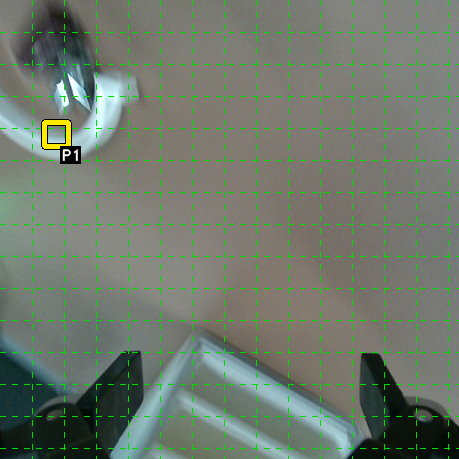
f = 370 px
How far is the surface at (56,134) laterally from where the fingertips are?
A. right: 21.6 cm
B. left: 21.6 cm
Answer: B. left: 21.6 cm
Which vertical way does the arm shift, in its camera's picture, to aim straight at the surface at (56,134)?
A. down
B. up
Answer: B. up
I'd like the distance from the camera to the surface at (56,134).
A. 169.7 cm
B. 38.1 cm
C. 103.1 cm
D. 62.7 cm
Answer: B. 38.1 cm
